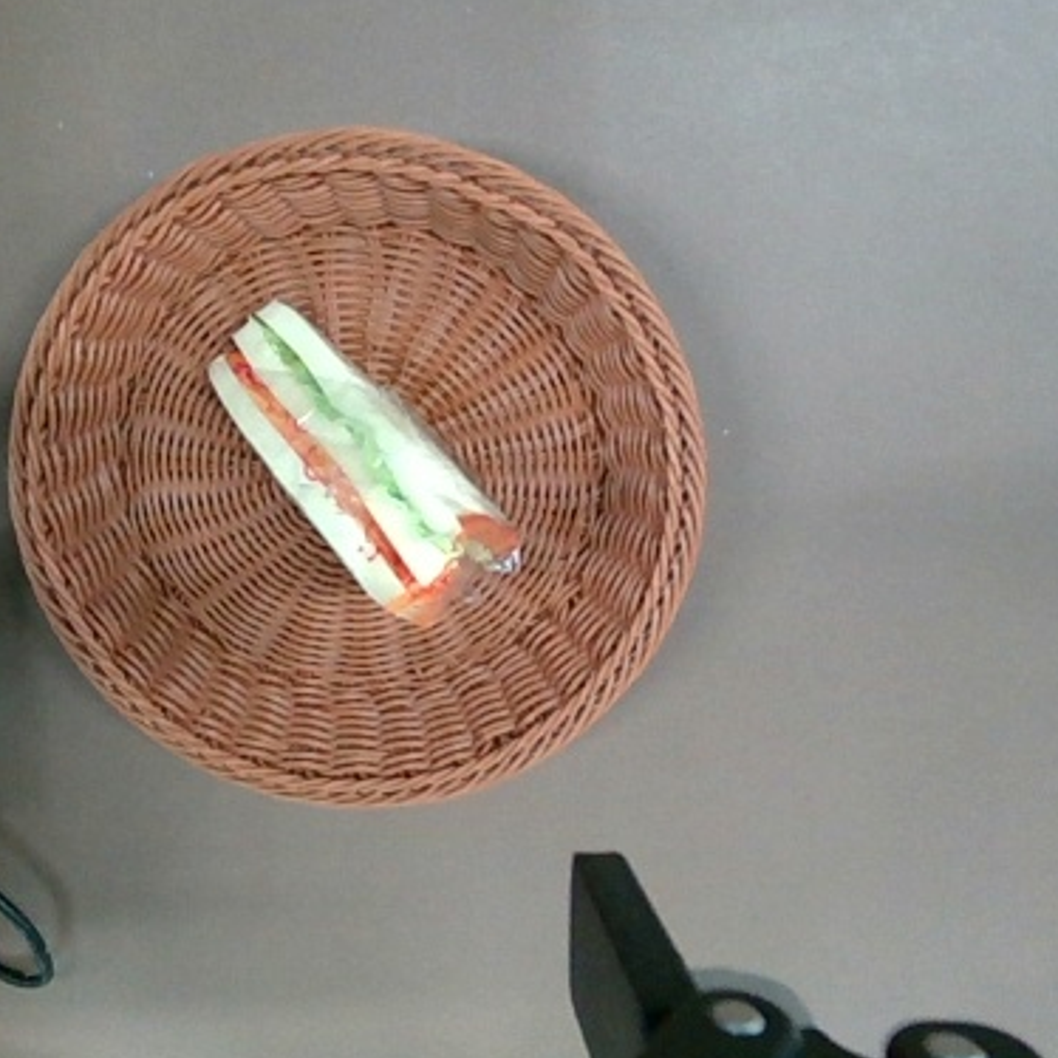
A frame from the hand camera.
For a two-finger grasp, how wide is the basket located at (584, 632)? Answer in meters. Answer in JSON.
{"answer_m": 0.292}
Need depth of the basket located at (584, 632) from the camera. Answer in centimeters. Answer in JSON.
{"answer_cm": 49.5}
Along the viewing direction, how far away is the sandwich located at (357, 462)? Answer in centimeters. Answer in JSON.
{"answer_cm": 41.0}
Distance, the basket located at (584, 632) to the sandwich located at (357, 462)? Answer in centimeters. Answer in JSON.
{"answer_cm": 14.9}
